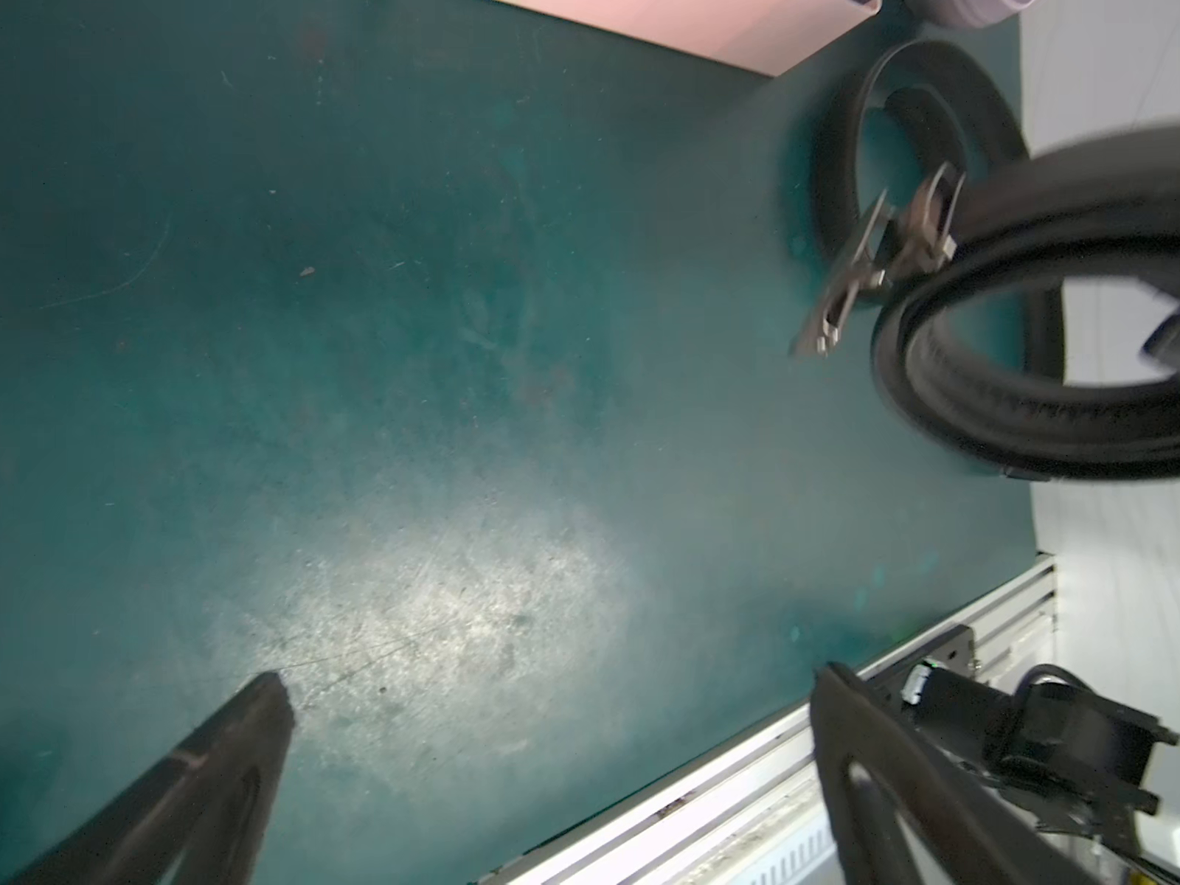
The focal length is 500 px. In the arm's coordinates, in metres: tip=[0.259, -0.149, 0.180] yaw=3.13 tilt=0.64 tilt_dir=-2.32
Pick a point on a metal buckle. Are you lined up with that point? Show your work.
Metal buckle: at (920, 226)
Spot straight below the gripper: (380, 538)
Gap right in the picture ≈ 0.134 m
Gap up in the picture ≈ 0.110 m
Picture right, in the arm's axes = (cos(yaw), sin(yaw)) = (cos(3.13), sin(3.13)) = (-1.000, 0.012)
Picture up, in the arm's axes = (-sin(yaw), cos(yaw)) = (-0.012, -1.000)
Move = gap right × picture right + gap up × picture up = 0.134 × (-1.000, 0.012) + 0.110 × (-0.012, -1.000) = (-0.135, -0.108) m
Target = tip + move = (0.259, -0.149) + (-0.135, -0.108) = (0.124, -0.257) m
Length of the move = √((-0.135)² + (-0.108)²) = 0.173 m
Lined up (within 0.02 m)? 0.173 ≥ 0.02, so no
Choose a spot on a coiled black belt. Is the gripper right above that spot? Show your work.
Coiled black belt: at (969, 244)
Spot straight below the gripper: (380, 538)
Gap right in the picture ≈ 0.146 m
Gap up in the picture ≈ 0.104 m
Picture right, in the arm's axes = (cos(yaw), sin(yaw)) = (cos(3.13), sin(3.13)) = (-1.000, 0.012)
Picture up, in the arm's axes = (-sin(yaw), cos(yaw)) = (-0.012, -1.000)
Move = gap right × picture right + gap up × picture up = 0.146 × (-1.000, 0.012) + 0.104 × (-0.012, -1.000) = (-0.147, -0.102) m
Target = tip + move = (0.259, -0.149) + (-0.147, -0.102) = (0.112, -0.251) m
Length of the move = √((-0.147)² + (-0.102)²) = 0.179 m
Lined up (within 0.02 m)? 0.179 ≥ 0.02, so no
